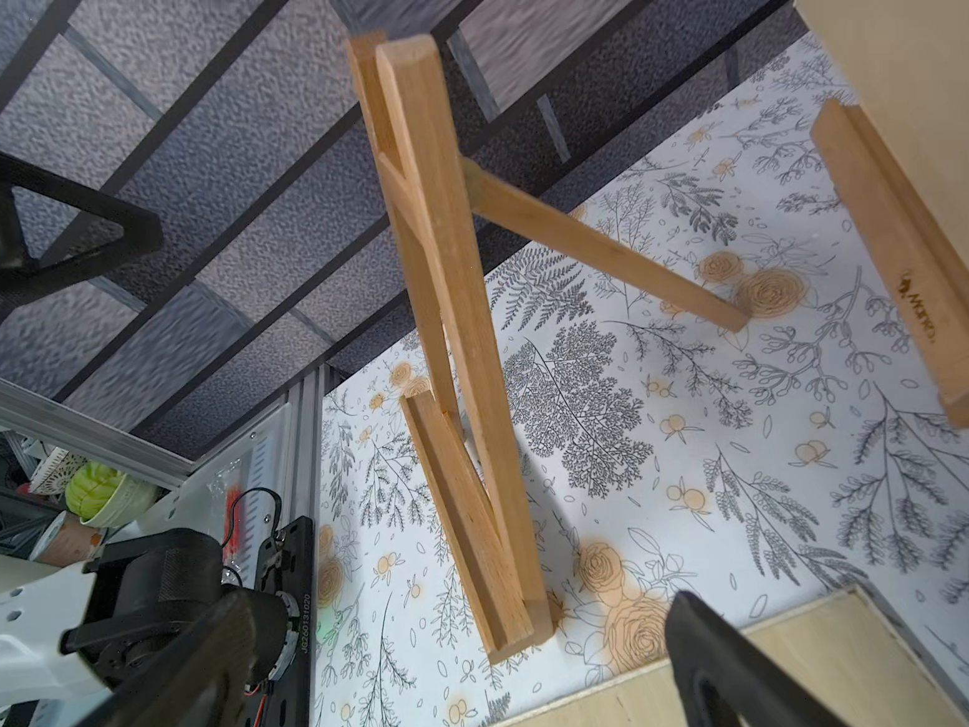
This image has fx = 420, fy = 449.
- Determine the left-right offset of the light wooden A-frame easel from the fingertips.
- 0.7 cm left.
- remaining gripper advance to the light wooden A-frame easel?
- 7.3 cm.
- Gripper-frame vertical error to the light wooden A-frame easel?
- 8.0 cm up.
